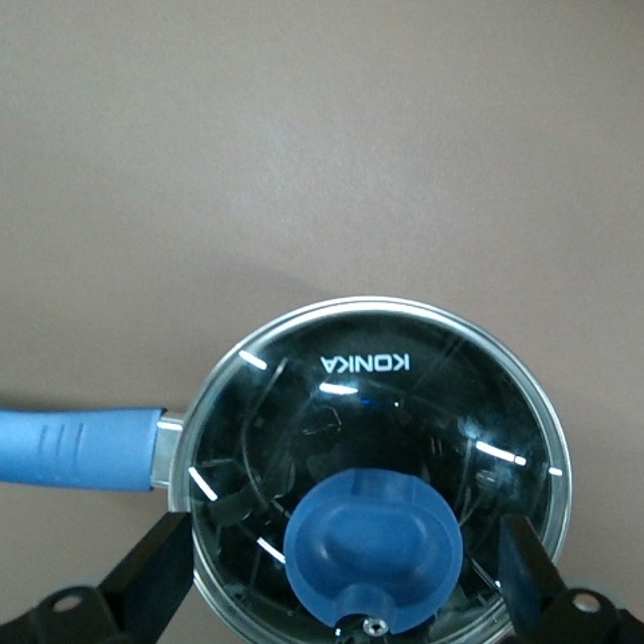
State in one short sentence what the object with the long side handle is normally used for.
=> It is used for cooking food on a stove.
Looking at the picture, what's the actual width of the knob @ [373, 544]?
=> ~6 centimeters.
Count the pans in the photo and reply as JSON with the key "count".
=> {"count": 1}
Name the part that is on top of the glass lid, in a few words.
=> A round blue knob
